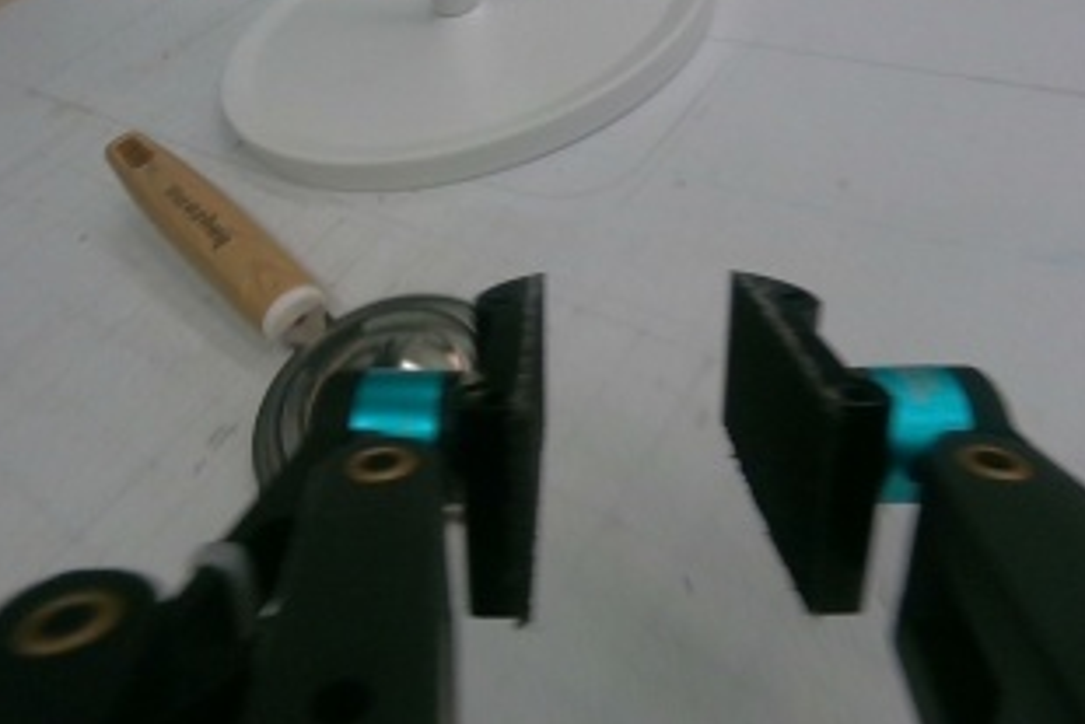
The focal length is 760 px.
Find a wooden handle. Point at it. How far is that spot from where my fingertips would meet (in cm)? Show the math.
Where the fingertips would meet: at (620, 354), depth ≈ 11.2 cm
Wooden handle: at (232, 250), depth ≈ 22.4 cm
Forward = object depth - fingertip depth = 22.4 - 11.2 = 11.2 cm
Right of the fingertips ≈ -10.5 cm
Down from the fingertips ≈ -2.4 cm
Straight-line distance = sqrt(forward^2 + right^2 + down^2) = sqrt(11.2^2 + (-10.5)^2 + (-2.4)^2) = 15.5 cm
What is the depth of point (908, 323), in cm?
18.3
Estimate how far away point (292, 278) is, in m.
0.217
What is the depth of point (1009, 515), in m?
0.061
